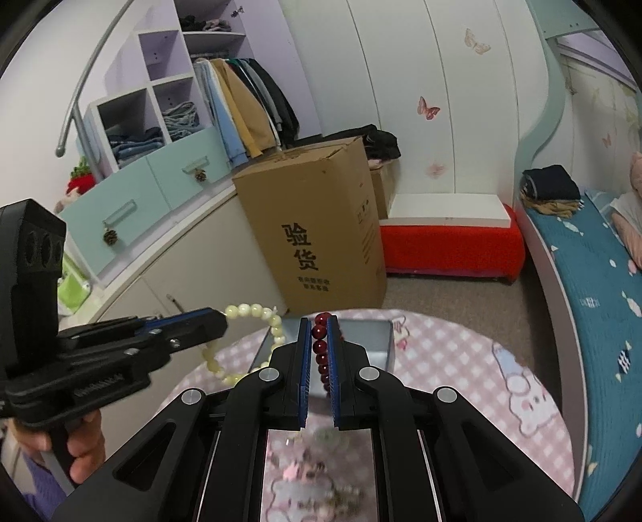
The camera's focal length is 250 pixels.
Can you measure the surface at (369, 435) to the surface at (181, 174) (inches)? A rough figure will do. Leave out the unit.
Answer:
38
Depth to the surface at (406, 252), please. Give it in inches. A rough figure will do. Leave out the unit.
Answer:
48
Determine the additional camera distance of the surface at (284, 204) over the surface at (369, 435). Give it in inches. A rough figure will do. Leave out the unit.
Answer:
25
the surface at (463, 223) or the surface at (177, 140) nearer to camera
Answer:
surface at (177, 140)
